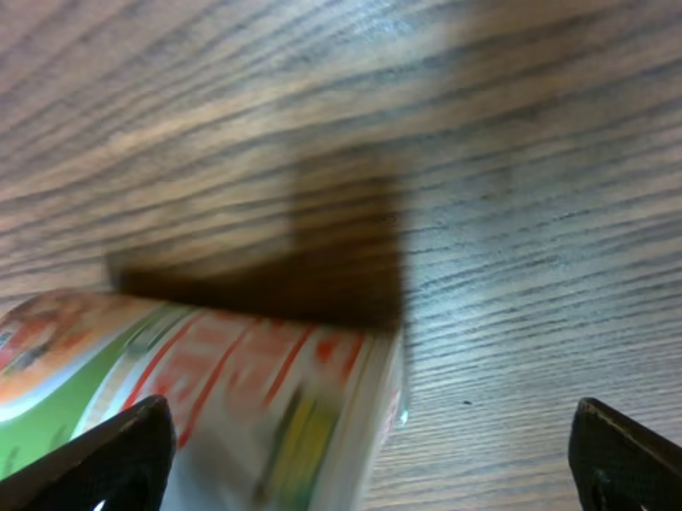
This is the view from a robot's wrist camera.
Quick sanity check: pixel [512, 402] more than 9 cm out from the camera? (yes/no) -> yes
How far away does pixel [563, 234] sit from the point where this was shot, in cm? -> Close to 12.4 cm.
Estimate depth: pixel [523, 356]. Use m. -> It's 0.149 m away.
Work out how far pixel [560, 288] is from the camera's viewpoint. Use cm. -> Roughly 13.3 cm.
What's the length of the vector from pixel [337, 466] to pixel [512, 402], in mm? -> Straight line: 82 mm.
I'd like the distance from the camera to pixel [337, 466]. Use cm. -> Estimated at 10.8 cm.
